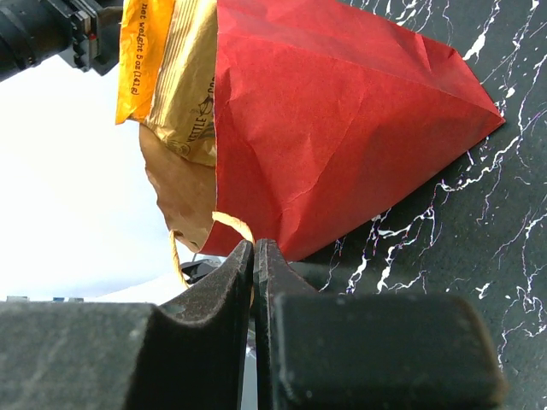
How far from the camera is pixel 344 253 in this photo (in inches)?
16.96

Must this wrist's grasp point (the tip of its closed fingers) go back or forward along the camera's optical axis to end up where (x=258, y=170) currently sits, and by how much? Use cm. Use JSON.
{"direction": "forward", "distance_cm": 10.4}

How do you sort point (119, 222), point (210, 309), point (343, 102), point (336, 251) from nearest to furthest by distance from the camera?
point (210, 309)
point (343, 102)
point (336, 251)
point (119, 222)

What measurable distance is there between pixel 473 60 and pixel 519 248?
197 millimetres

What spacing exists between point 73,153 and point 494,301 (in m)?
0.634

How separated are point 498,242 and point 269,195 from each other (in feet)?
0.680

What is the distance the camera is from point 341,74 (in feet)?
0.771

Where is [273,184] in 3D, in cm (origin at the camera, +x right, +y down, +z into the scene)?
(0.0, -1.8, 26.3)

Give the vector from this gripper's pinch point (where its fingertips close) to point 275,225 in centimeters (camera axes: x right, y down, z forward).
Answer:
(0.9, -0.3, 13.4)

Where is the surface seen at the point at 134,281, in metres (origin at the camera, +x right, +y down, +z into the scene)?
(-0.312, 0.163, 0.747)

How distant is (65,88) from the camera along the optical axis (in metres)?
0.530

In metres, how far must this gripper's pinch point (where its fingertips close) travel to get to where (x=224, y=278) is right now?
0.054

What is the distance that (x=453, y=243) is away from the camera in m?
0.325

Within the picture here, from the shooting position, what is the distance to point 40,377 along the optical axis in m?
0.029

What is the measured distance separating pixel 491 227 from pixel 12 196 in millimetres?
688

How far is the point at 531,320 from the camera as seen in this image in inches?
10.45

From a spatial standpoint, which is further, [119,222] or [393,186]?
[119,222]

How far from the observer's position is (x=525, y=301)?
271 millimetres

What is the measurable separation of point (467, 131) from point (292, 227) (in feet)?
0.588

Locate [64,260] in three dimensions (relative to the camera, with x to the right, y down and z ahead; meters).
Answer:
(-0.408, 0.102, 0.647)

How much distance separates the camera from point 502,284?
0.936ft

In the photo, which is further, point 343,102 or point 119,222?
point 119,222

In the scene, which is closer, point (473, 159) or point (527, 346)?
point (527, 346)

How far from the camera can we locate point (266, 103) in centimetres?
23.1

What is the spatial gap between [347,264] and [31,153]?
531 mm

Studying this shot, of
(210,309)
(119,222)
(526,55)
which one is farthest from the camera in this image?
(119,222)

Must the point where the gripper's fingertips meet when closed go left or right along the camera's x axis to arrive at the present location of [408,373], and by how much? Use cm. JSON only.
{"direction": "right", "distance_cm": 2.0}
